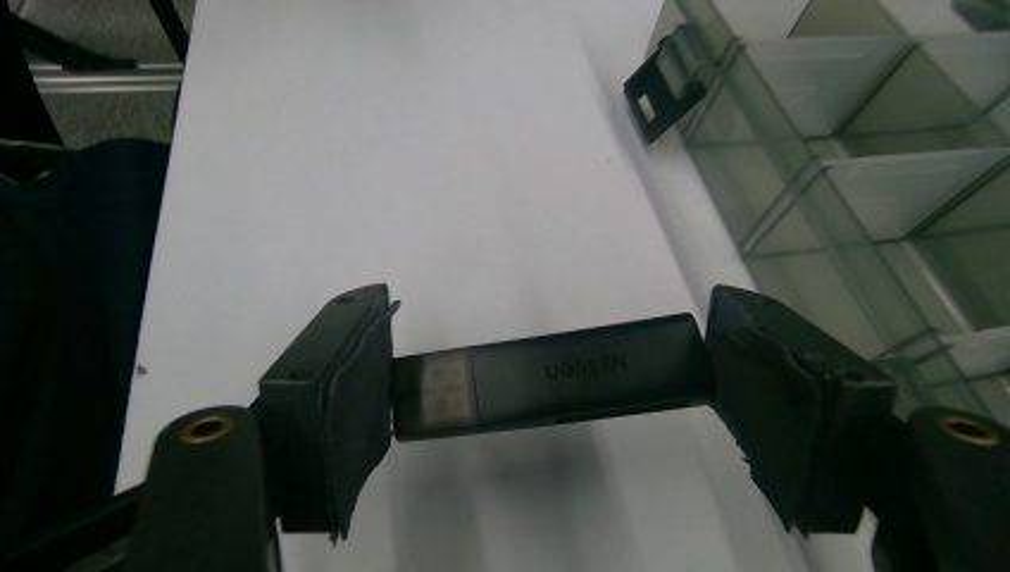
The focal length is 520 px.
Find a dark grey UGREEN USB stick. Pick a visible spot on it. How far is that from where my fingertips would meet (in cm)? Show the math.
Where the fingertips would meet: at (544, 325), depth ≈ 11.2 cm
Dark grey UGREEN USB stick: at (630, 368), depth ≈ 8.5 cm
Ahead = object depth - fingertip depth = 8.5 - 11.2 = -2.7 cm
Right of the fingertips ≈ 1.2 cm
Down from the fingertips ≈ 0.5 cm
Distance = sqrt(ahead^2 + right^2 + down^2) = sqrt((-2.7)^2 + 1.2^2 + 0.5^2) = 3.0 cm
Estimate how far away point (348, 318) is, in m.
0.080
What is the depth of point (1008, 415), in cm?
14.2
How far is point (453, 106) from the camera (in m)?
0.185
